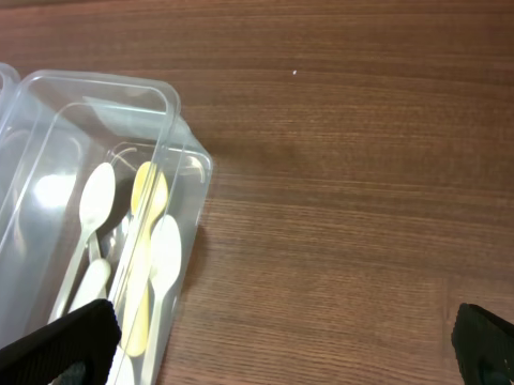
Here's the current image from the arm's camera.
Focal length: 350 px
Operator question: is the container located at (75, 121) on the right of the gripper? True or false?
False

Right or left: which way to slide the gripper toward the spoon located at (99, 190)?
Left

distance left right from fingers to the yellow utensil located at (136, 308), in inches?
Left 4.7 inches

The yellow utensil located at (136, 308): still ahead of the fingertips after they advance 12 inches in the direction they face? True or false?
False

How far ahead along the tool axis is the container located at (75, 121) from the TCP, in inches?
8.7 inches

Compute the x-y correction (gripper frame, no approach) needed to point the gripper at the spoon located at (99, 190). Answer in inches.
Left 6.5 inches / down 2.2 inches

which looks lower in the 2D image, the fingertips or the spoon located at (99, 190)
The fingertips

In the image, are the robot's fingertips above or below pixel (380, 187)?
Below

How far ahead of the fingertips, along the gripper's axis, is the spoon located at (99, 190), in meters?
0.204 meters

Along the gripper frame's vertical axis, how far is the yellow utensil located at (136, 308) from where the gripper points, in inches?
Down 5.1 inches

